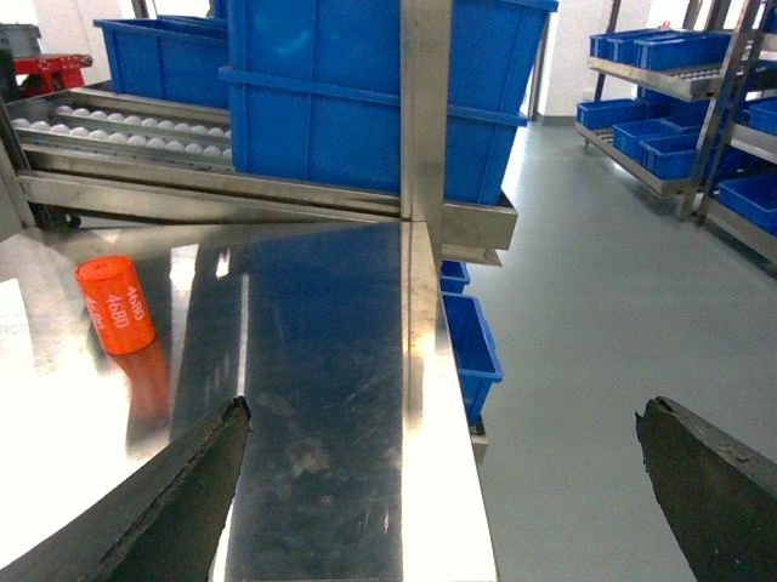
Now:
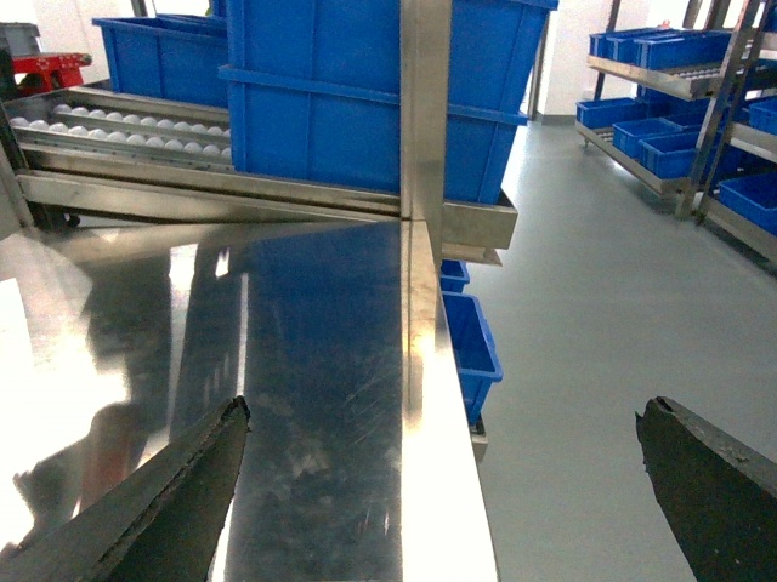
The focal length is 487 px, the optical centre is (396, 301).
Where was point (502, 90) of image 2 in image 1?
[502, 91]
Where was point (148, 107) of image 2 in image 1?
[149, 108]
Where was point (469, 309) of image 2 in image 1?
[469, 310]
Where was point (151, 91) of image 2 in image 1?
[151, 92]
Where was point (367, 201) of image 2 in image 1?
[367, 202]
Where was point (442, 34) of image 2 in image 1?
[442, 35]
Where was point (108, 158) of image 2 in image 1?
[109, 159]
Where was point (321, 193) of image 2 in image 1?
[321, 194]
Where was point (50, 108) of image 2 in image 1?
[51, 109]
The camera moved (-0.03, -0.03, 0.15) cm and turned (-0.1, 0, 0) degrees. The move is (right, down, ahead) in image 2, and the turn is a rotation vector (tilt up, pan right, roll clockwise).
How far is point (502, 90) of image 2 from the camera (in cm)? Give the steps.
In image 1: (502, 91)
Lens distortion: small
Corrected for the turn = (502, 91) rotated by (0.1, 0, 0) degrees = (502, 90)
Shift in x = 502 - 502 = 0 px, too small to triangulate
Estimated depth: about 73.3 cm
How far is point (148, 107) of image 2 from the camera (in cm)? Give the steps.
In image 1: (149, 108)
Lens distortion: small
Corrected for the turn = (149, 108) rotated by (0.1, 0, 0) degrees = (149, 107)
Shift in x = 149 - 148 = 1 px, too small to triangulate
Estimated depth: about 112.2 cm
